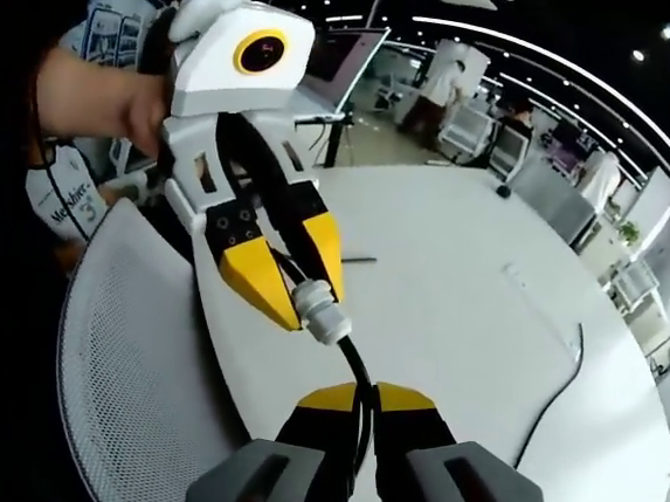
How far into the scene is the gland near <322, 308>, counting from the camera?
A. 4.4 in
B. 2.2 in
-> A. 4.4 in
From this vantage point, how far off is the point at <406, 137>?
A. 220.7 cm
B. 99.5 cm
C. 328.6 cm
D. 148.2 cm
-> C. 328.6 cm
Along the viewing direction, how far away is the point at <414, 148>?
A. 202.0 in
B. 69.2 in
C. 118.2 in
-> C. 118.2 in
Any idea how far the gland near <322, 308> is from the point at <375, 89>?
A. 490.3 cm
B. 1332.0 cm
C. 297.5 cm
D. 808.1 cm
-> A. 490.3 cm
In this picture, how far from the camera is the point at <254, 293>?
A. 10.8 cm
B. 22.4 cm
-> A. 10.8 cm
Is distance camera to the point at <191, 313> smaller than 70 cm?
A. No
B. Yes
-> B. Yes
